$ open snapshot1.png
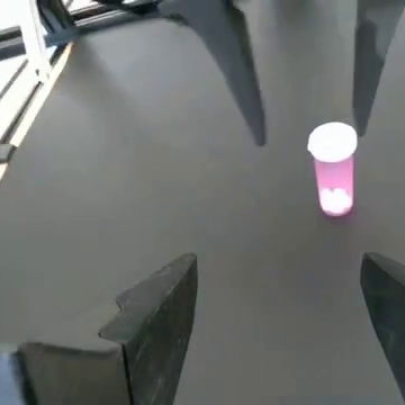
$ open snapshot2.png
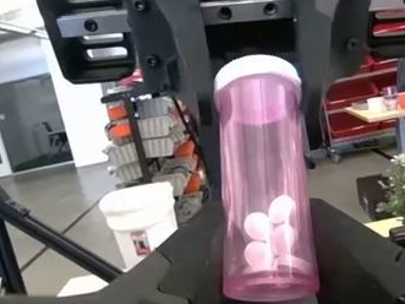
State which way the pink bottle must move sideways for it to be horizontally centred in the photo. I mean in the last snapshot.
left
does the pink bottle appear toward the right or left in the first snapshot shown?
right
